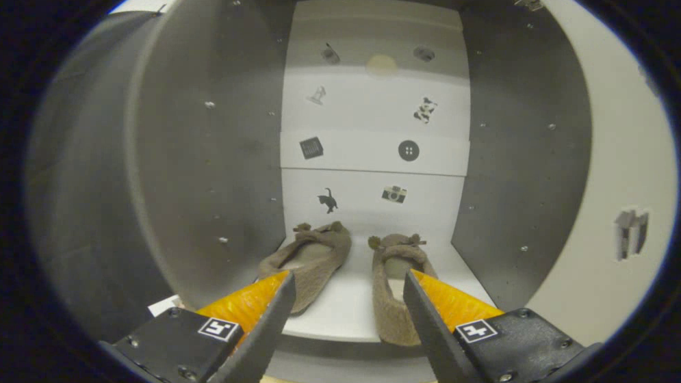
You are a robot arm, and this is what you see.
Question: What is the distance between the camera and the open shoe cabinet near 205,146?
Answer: That's 0.19 m.

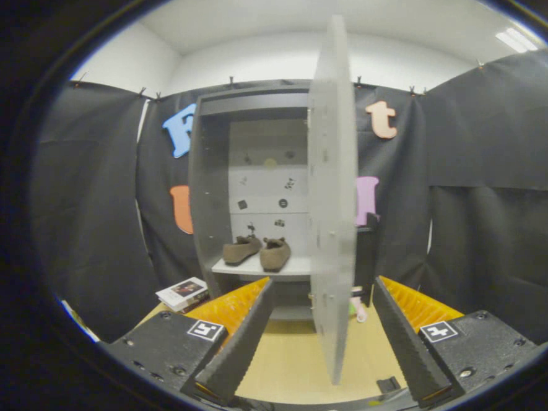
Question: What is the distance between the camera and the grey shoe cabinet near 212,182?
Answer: That's 0.71 m.

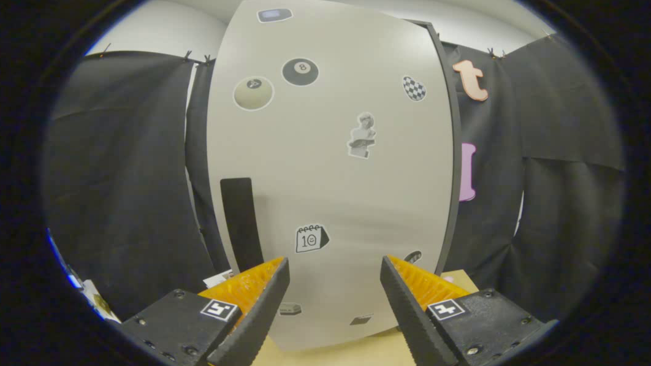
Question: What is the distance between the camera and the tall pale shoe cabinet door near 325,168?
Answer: That's 0.22 m.

